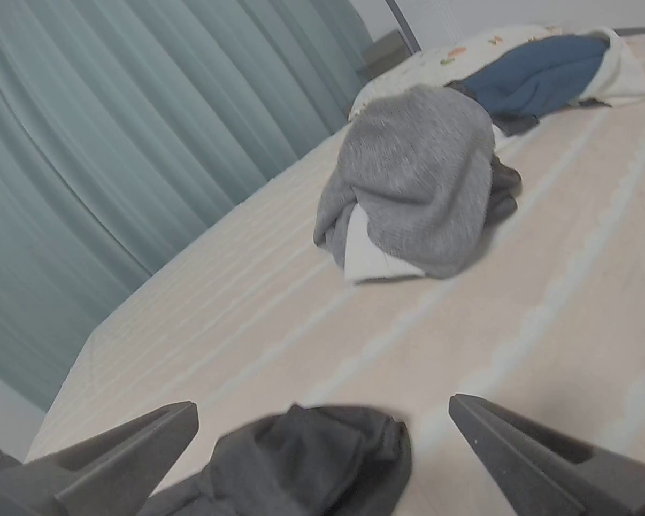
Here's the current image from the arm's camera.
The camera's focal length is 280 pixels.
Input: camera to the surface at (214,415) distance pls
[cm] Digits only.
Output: 23.0
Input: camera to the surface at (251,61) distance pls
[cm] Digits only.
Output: 111.1
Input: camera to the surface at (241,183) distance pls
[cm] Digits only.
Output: 129.5
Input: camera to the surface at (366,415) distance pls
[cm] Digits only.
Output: 14.4
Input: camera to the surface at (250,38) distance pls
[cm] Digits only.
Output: 106.8
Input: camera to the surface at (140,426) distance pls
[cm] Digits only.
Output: 6.2
